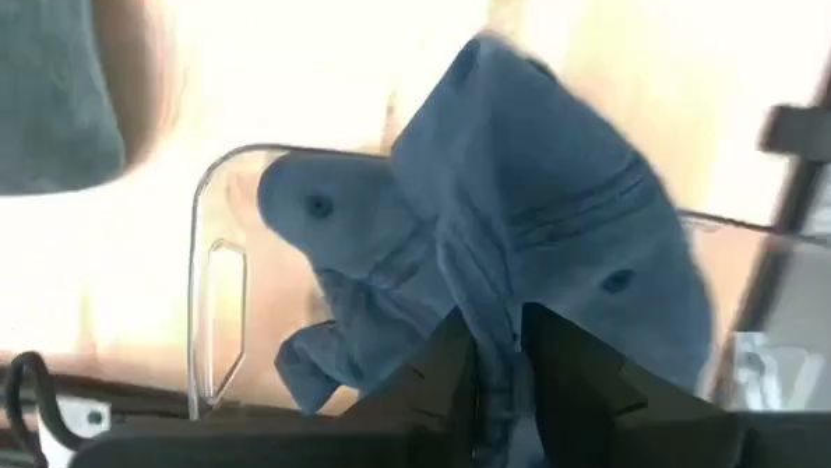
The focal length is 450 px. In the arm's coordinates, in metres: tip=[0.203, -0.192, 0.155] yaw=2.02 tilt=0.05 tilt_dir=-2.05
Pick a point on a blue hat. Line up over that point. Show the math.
Blue hat: at (531, 249)
Going straight down, the gripper lands at: (492, 318)
Error right in the picture ≈ 0.012 m
Error up in the picture ≈ 0.011 m
Picture right, in the arm's axes = (cos(yaw), sin(yaw)) = (cos(2.02), sin(2.02)) = (-0.434, 0.901)
Picture up, in the arm's axes = (-sin(yaw), cos(yaw)) = (-0.901, -0.434)
Move = error right × picture right + error up × picture up = 0.012 × (-0.434, 0.901) + 0.011 × (-0.901, -0.434) = (-0.015, 0.006) m
Goal = tip + move = (0.203, -0.192) + (-0.015, 0.006) = (0.188, -0.186) m
Length of the move = √((-0.015)² + 0.006²) = 0.016 m
Already lined up (within 0.02 m)? 0.016 < 0.02, so yes
